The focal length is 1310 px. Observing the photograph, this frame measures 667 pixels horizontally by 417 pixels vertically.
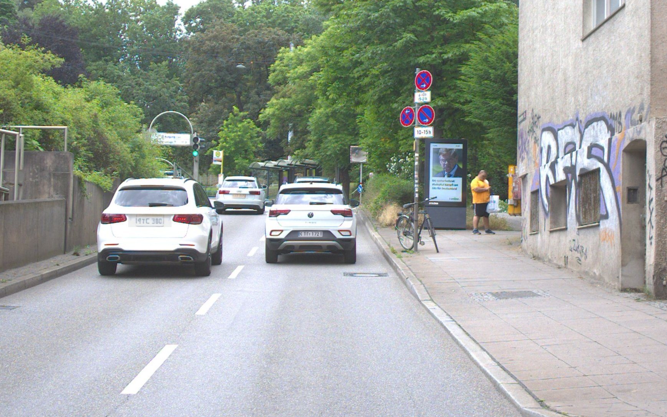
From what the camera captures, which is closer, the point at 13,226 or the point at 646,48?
the point at 646,48

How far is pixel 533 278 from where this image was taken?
1972cm

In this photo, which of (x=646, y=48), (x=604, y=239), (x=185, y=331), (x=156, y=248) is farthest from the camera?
(x=156, y=248)

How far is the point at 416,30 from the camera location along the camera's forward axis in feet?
126

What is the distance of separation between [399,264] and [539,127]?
3717mm

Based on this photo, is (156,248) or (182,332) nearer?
(182,332)

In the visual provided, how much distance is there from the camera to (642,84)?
17070 millimetres

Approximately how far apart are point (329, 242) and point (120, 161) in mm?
11062

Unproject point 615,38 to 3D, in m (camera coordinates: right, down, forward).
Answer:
(4.02, -2.40, 18.74)

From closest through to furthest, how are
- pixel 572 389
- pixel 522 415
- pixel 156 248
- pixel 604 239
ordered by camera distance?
1. pixel 522 415
2. pixel 572 389
3. pixel 604 239
4. pixel 156 248

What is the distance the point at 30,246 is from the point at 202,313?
5.91 meters

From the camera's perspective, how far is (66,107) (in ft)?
89.5

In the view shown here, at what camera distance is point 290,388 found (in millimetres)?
10156

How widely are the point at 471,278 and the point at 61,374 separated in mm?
10090

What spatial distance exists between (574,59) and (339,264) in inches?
252

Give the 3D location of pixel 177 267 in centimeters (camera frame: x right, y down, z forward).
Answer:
(-249, 93, 2100)

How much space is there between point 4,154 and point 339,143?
5189 centimetres

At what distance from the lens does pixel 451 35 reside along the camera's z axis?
37960 mm

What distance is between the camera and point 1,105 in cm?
2545

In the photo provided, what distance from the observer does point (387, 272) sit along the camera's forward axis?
23330 mm

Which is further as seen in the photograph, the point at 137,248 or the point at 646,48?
the point at 137,248

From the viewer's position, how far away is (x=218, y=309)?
54.0ft

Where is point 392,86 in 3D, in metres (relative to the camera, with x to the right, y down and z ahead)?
(1.80, -3.72, 40.16)
